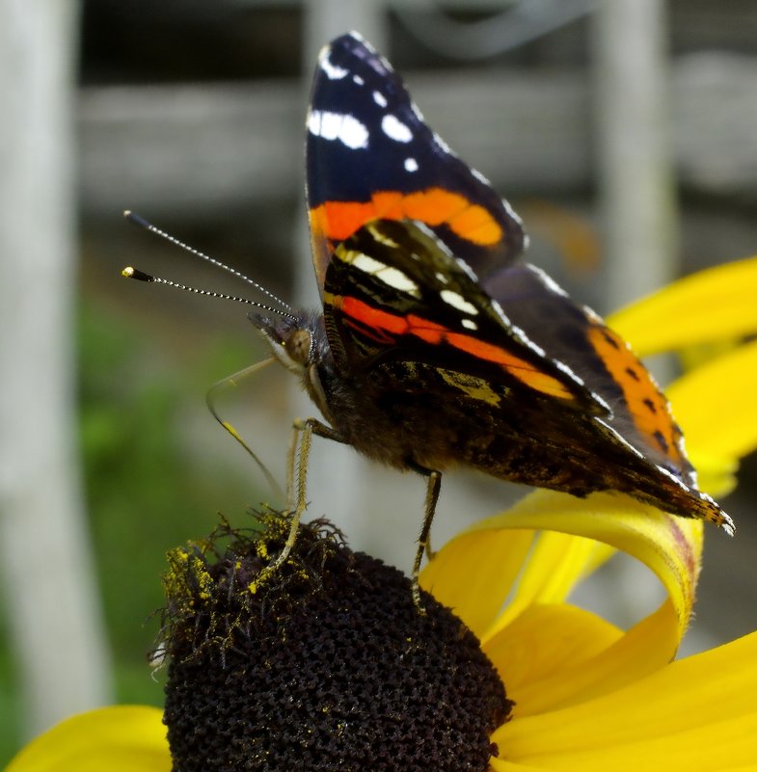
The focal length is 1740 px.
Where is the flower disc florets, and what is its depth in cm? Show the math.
Position in the image: (317, 663)
Opposite edges: (167, 620), (505, 715)
Apparent size = sqrt((505 - 167)^2 + (715 - 620)^2) = 351 px
Physical size ≈ 1.9 cm
Depth = focal length * physical size / apparent size = 1740 * 1.9 / 351 = 9.4 cm
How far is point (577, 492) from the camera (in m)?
0.103
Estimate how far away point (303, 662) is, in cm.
9.3
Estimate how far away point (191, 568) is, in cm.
9.7
